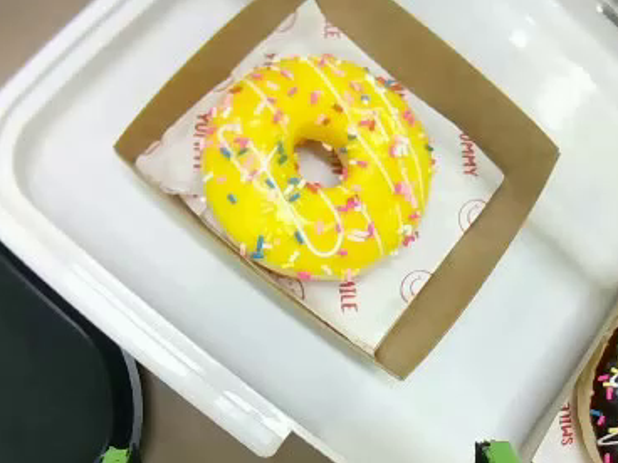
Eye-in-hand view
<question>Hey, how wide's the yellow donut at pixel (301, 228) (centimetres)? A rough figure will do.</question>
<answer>9 centimetres</answer>
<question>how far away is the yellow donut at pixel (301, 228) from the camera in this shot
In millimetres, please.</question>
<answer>221 millimetres</answer>
